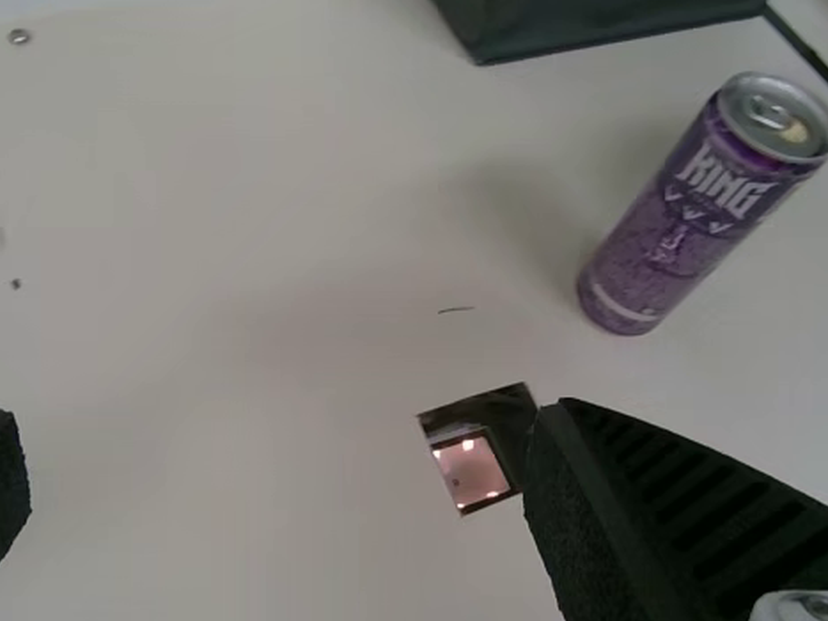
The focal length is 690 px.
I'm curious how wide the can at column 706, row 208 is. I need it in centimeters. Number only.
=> 5.4
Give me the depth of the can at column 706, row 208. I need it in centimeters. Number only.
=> 32.3
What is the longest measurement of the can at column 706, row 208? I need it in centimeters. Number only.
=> 15.6
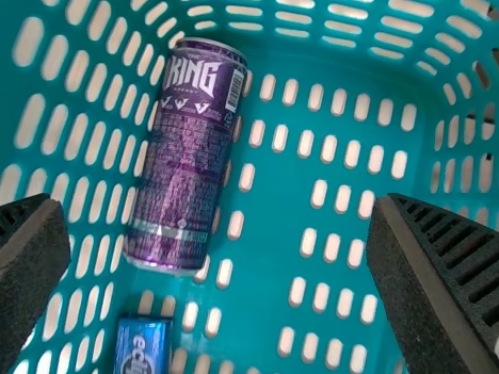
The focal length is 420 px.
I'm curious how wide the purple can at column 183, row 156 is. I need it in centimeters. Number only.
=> 5.4
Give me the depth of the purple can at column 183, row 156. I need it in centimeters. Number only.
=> 26.9
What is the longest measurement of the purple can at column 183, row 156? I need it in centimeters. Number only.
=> 15.3
